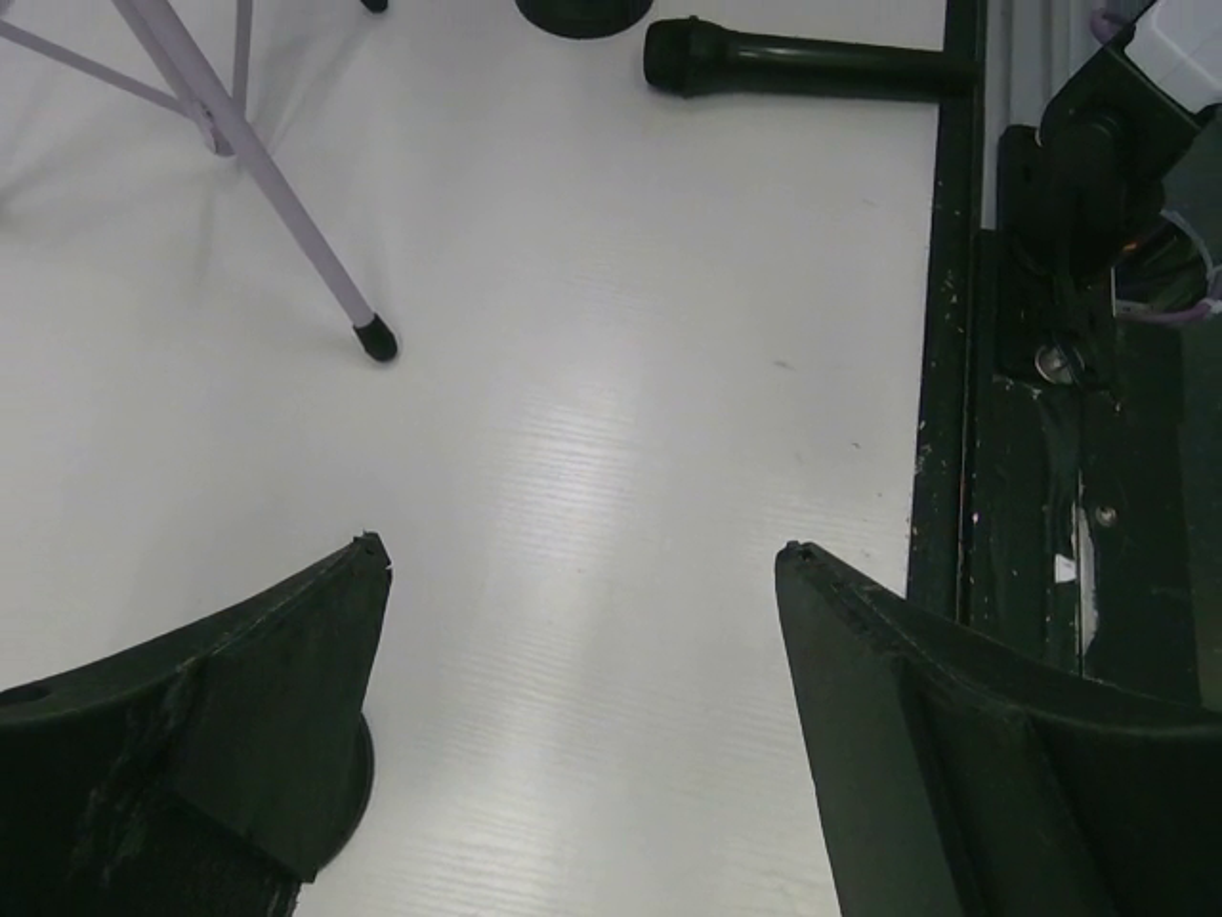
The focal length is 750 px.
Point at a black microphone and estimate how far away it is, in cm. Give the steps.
Pixel: (694, 56)
Edge pixels: (644, 56), (972, 62)
Size in pixels = √((972 − 644)² + (62 − 56)²) = 328 px
Physical size ≈ 23.3 cm
Depth = focal length × physical size ÷ size in pixels = 750 × 23.3 ÷ 328 = 53.3 cm
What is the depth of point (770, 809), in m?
0.377
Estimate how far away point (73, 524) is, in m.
0.427
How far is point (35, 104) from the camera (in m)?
0.536
